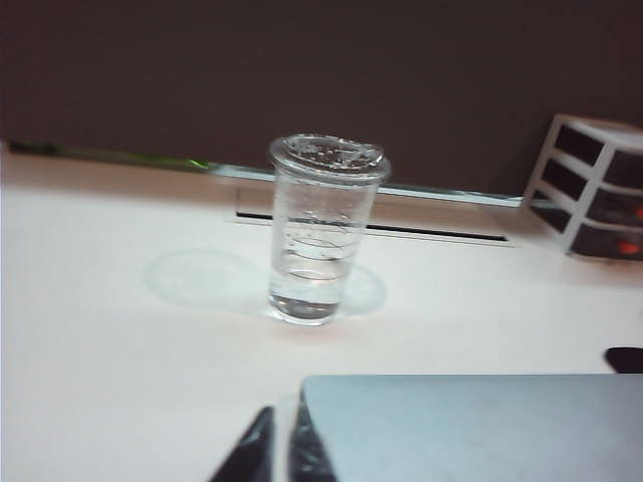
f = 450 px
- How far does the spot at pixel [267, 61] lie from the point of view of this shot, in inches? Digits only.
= 23.6
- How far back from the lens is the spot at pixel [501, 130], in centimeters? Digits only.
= 67.6
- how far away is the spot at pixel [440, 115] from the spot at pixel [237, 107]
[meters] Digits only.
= 0.287
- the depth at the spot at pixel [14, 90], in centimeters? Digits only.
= 59.1
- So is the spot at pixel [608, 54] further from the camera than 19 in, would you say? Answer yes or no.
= yes
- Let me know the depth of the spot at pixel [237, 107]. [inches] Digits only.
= 24.7
